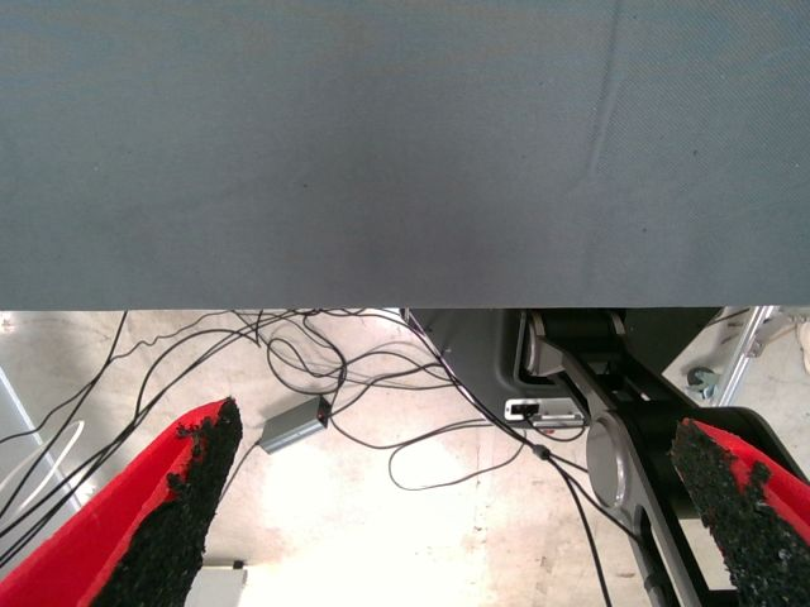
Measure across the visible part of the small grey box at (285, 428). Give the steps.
Actual size ≈ 24.1 cm
Opposite edges: (259, 441), (331, 407)
Size in pixels = √((331 - 259)² + (441 - 407)²) = 80 px
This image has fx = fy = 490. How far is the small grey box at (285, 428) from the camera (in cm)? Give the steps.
Depth = focal length · actual size / size in pixels = 490 · 24.1 / 80 = 147.6 cm
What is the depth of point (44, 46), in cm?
18.9
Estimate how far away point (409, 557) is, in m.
1.915
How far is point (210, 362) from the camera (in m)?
1.410
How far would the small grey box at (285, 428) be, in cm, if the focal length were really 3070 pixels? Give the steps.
Depth = focal length · actual size / size in pixels = 3070 · 24.1 / 80 = 924.8 cm
